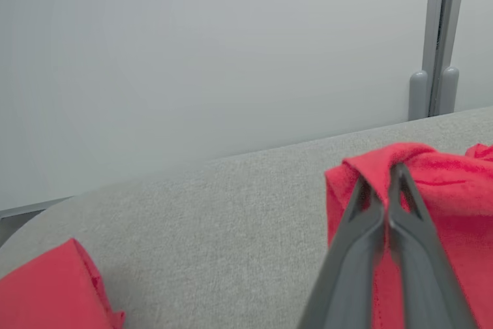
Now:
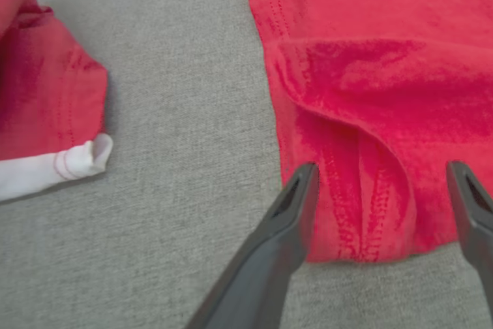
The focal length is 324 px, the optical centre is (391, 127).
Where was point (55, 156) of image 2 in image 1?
out of view
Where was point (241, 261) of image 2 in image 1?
on the gripper
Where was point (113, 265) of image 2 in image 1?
out of view
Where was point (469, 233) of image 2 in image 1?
on the gripper
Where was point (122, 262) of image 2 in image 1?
out of view
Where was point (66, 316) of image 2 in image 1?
out of view
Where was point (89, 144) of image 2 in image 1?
out of view
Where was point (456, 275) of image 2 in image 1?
out of view
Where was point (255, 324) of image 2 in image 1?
on the gripper
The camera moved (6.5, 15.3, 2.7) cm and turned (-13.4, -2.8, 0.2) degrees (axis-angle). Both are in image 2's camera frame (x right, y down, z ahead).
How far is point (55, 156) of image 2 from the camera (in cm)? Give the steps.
Same point in image 1: out of view, so can't triangulate
Depth ≈ 13.1 cm
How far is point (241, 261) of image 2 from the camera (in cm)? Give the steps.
Same point in image 1: it moves with the camera, so can't triangulate
Depth ≈ 6.7 cm
